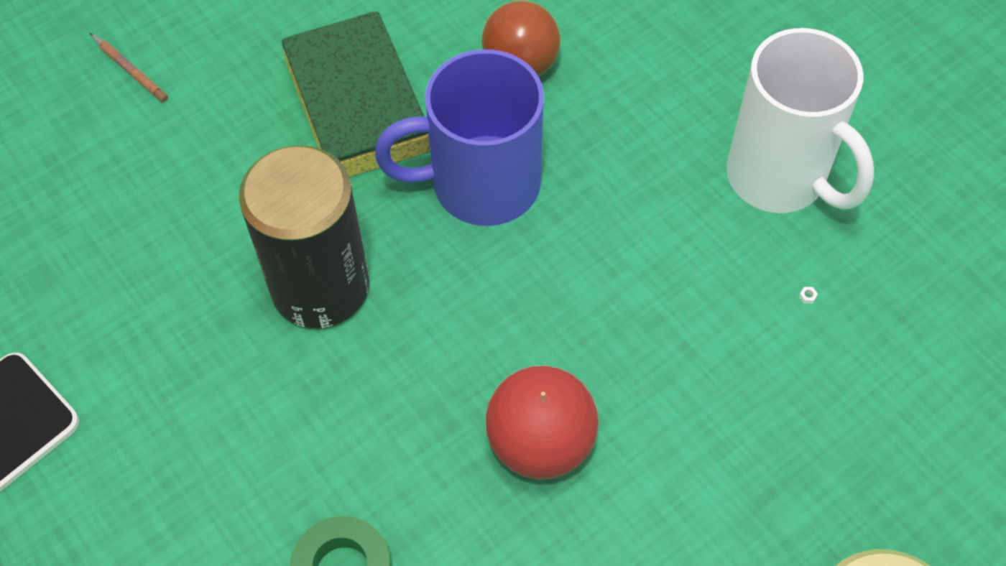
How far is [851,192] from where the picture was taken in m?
0.85

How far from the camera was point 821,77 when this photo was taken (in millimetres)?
867

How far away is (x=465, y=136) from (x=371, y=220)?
0.09 meters

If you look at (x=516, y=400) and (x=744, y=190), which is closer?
(x=516, y=400)

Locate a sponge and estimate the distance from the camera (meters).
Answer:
(353, 90), 0.922 meters

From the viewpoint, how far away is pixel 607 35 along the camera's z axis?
98.0 cm

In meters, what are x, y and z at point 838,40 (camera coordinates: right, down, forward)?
(0.213, -0.154, 0.835)

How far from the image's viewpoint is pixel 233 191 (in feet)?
3.00

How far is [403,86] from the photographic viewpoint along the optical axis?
923mm

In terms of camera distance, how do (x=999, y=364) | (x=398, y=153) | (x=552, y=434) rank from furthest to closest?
(x=398, y=153) > (x=999, y=364) > (x=552, y=434)

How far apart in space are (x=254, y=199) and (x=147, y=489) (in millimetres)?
196

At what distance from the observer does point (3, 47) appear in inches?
38.54

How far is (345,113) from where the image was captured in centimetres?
91.2

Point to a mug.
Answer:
(478,113)

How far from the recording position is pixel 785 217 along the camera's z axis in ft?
2.96

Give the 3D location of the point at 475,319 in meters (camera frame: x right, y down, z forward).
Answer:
(-0.018, 0.024, 0.865)

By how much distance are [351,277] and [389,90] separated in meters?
0.16

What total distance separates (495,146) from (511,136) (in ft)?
0.04

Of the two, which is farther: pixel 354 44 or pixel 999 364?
pixel 354 44
